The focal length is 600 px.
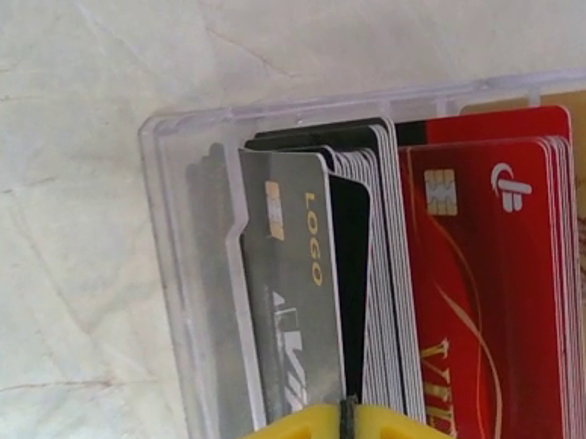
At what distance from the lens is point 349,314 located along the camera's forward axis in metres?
0.113

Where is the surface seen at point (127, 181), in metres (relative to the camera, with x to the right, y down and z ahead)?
(-0.044, -0.010, 0.164)

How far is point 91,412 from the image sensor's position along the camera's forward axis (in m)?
0.169

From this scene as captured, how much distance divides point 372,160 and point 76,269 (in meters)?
0.091

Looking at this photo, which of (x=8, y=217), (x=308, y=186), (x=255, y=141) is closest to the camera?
(x=308, y=186)

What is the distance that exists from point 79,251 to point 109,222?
1.1 centimetres

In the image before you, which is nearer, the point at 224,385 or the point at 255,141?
the point at 255,141

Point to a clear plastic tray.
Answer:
[171,306]

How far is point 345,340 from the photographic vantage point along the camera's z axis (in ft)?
0.370

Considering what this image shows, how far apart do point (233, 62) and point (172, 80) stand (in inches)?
0.68

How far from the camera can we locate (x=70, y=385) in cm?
16.7

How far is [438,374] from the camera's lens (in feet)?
0.485

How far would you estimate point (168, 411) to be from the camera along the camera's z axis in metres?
0.174

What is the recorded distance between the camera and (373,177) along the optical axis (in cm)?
11.7

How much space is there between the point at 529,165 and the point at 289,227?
0.169 feet

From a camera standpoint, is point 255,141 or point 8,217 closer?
point 255,141

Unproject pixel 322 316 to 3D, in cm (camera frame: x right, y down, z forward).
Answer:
(0.6, 1.8, 11.3)

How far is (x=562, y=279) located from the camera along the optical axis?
0.397 feet
